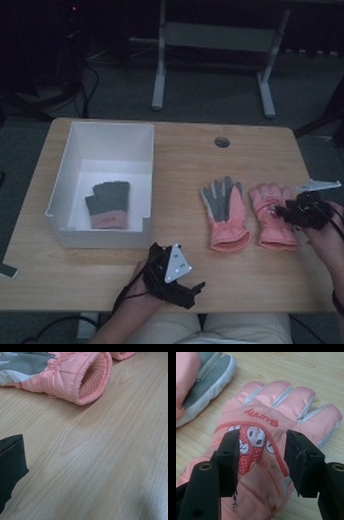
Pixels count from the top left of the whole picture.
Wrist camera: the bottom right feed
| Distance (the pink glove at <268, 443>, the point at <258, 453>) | 0.5 in |
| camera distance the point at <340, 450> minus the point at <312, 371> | -1.9 in |
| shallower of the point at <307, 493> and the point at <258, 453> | the point at <307, 493> |
